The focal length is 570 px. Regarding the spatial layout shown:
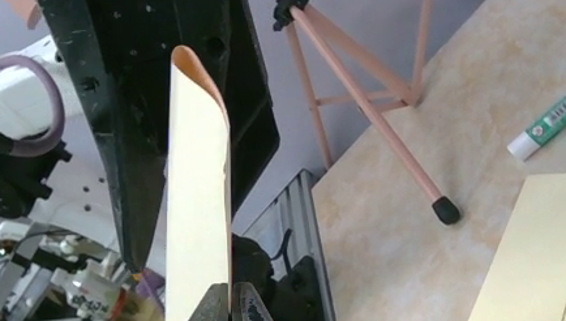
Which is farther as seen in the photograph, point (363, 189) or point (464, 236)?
point (363, 189)

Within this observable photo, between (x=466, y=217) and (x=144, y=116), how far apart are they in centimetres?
39.6

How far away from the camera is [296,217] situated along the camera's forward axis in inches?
33.57

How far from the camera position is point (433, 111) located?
704 mm

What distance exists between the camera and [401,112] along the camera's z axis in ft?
2.520

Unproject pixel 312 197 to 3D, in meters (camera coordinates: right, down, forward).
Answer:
(0.043, 0.057, 0.855)

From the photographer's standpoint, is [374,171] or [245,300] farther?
[374,171]

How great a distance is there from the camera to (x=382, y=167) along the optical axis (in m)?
0.728

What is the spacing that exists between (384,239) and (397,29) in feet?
0.998

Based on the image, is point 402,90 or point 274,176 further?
point 274,176

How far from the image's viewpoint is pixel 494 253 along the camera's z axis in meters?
0.495

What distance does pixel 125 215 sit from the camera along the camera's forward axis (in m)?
0.215

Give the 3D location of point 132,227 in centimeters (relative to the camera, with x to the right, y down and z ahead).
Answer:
(-5.9, 2.6, 21.7)

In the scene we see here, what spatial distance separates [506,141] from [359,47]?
0.218 metres

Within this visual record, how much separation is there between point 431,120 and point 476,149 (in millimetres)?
110

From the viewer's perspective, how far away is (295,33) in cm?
78.9

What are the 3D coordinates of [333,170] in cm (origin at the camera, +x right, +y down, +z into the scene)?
(7.3, 1.6, 84.3)

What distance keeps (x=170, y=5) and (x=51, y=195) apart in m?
0.356

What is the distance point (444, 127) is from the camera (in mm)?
666

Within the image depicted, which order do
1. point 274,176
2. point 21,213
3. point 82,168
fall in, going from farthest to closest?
point 274,176, point 82,168, point 21,213

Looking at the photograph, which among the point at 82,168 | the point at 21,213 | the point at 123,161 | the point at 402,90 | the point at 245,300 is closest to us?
the point at 245,300

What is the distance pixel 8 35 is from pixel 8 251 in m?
0.345

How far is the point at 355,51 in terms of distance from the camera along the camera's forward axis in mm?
700
